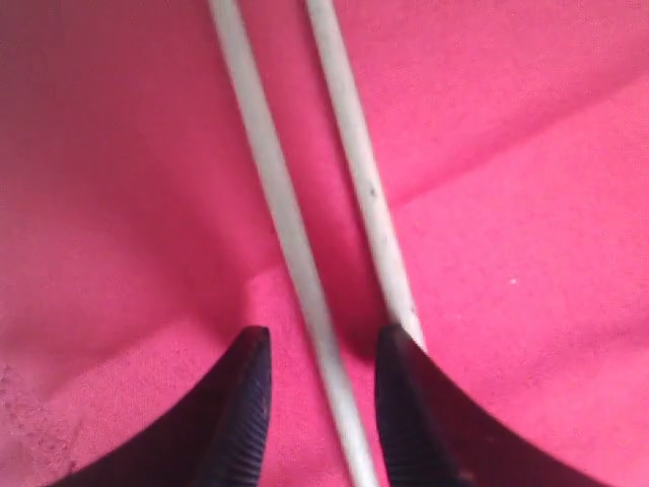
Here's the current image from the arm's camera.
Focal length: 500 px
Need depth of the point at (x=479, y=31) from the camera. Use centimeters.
11 centimeters.

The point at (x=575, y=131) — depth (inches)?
4 inches.

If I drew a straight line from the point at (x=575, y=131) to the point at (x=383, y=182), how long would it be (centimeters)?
4 centimeters.

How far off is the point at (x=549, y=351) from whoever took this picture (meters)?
0.12 meters.

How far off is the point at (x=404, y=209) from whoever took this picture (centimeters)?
12 centimeters.

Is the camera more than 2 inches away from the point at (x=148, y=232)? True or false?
True.

